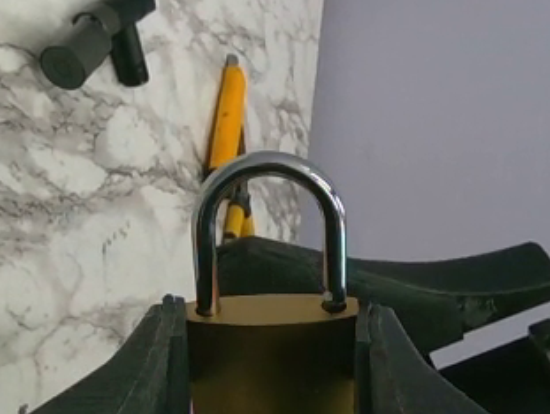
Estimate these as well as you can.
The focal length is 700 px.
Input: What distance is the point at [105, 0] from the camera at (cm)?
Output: 46.1 cm
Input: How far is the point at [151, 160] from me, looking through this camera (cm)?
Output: 54.2 cm
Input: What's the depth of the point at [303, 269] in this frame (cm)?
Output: 18.4 cm
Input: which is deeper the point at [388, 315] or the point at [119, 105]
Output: the point at [119, 105]
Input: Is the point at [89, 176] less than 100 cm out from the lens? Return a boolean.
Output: true
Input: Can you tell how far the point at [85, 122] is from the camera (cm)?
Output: 46.5 cm
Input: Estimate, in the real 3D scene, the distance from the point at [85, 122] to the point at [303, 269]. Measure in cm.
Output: 31.9 cm
